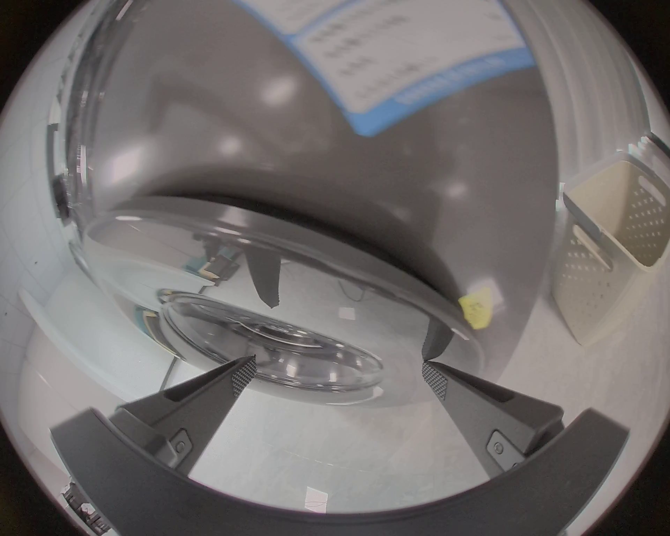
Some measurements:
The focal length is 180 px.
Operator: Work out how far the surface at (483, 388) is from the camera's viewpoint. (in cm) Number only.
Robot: 5.3
